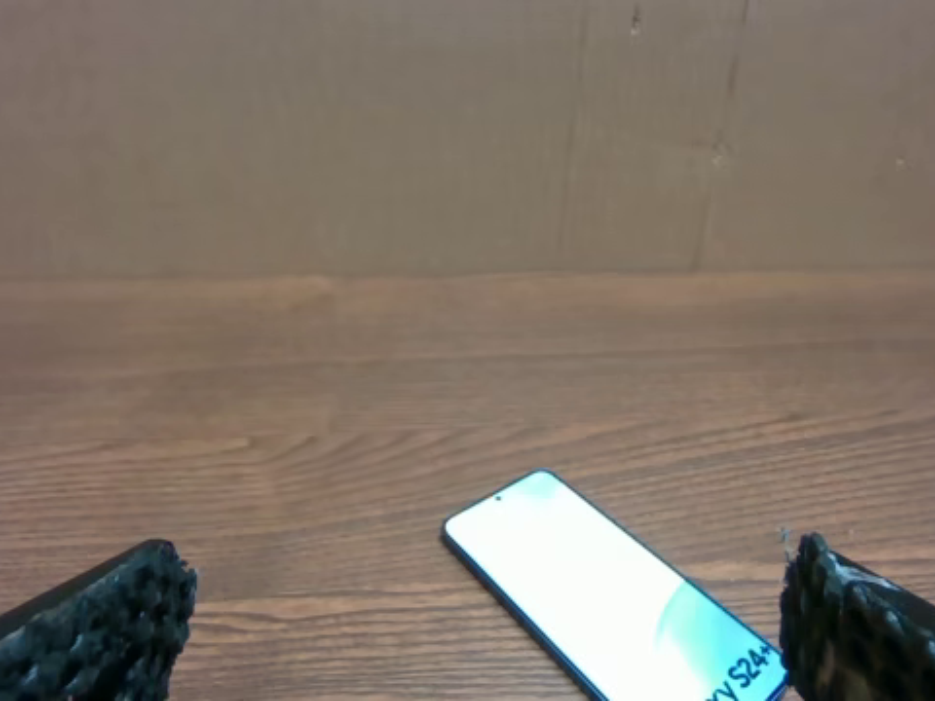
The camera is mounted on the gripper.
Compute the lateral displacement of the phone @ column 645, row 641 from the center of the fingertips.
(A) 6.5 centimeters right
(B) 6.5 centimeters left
(A) 6.5 centimeters right
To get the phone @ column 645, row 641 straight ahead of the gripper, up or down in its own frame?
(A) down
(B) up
(A) down
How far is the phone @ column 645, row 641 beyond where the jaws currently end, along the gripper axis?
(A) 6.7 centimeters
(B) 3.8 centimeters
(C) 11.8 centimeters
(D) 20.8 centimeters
(C) 11.8 centimeters
